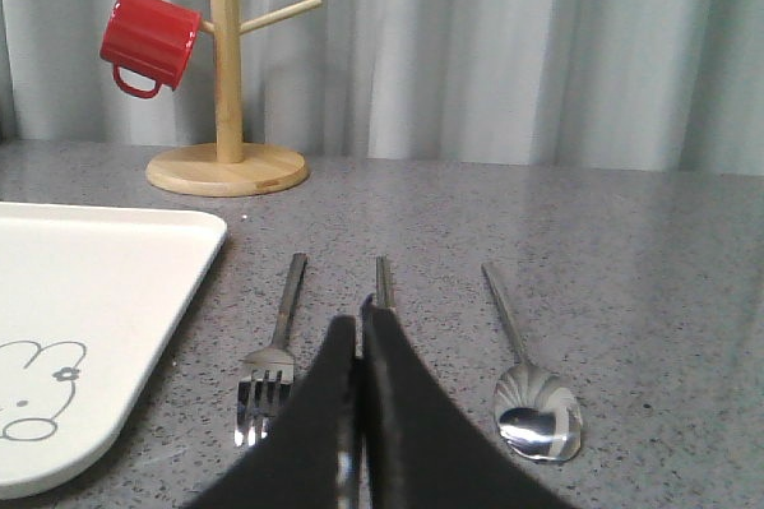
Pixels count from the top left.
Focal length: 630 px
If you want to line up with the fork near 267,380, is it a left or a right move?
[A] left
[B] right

A

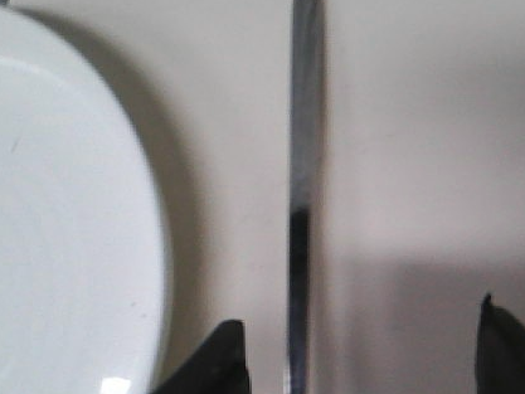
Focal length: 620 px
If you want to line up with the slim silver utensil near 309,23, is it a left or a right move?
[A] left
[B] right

A

